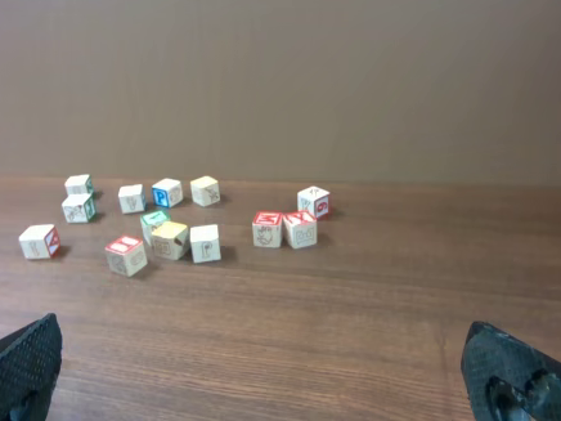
Is the red-faced cube near (125, 249) positioned on the right or on the left of the cream cube near (39, 240), as seen in the image? right
Is the red-faced cube near (125, 249) wider than 2.6 centimeters across? yes
